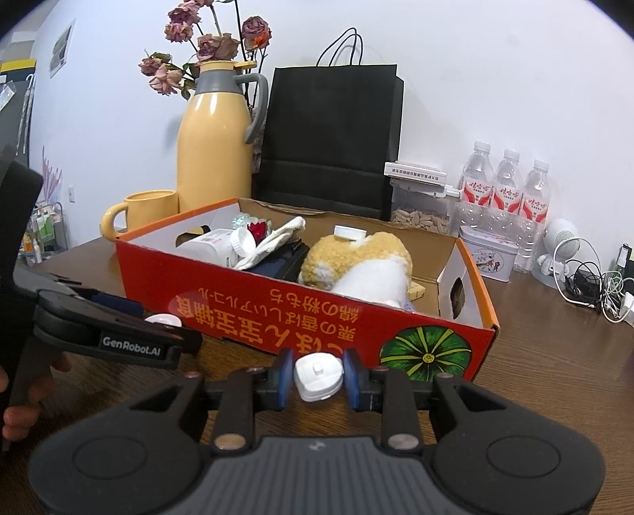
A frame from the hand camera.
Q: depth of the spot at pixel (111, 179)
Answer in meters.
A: It's about 0.941m away.
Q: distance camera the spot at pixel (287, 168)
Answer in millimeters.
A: 540mm, roughly.
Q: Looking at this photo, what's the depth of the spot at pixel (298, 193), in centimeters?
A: Approximately 54.9cm.
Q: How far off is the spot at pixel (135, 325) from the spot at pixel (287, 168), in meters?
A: They're about 0.477m apart.
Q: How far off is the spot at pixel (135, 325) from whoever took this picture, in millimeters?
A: 136mm or so.
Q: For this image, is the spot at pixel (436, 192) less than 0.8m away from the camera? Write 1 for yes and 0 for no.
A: 1
